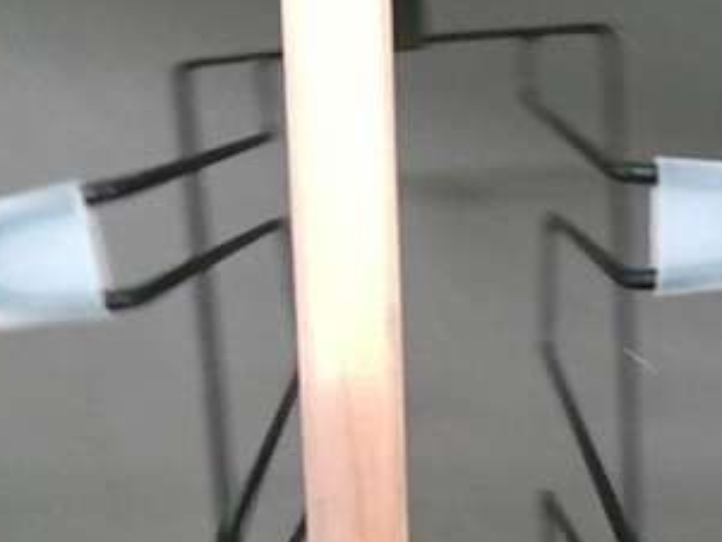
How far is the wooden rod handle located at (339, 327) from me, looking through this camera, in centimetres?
12.9 centimetres.
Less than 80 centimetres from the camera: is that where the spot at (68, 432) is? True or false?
True.
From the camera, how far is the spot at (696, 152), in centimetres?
42.9 centimetres.
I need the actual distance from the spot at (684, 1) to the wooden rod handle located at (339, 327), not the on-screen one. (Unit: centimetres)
36.5 centimetres.
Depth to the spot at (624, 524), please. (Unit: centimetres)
42.6 centimetres.
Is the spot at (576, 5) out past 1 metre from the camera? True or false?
False.
